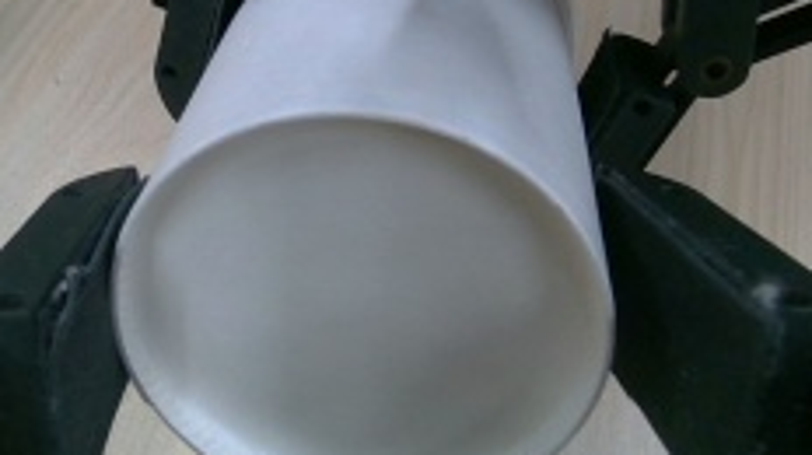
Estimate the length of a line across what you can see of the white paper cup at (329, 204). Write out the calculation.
Real size ≈ 4.9 cm
Edges: (124, 236), (584, 166)
Size in pixels = √((584 - 124)² + (236 - 166)²) = 465 px
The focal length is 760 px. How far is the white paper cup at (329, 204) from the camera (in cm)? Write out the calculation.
Depth = focal length · real size / size in pixels = 760 · 4.9 / 465 = 8.0 cm
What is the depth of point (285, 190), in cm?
7.5
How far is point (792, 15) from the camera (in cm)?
11.4
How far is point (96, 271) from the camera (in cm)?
7.9
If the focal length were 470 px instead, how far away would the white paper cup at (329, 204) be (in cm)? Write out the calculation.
Depth = focal length · real size / size in pixels = 470 · 4.9 / 465 = 5.0 cm
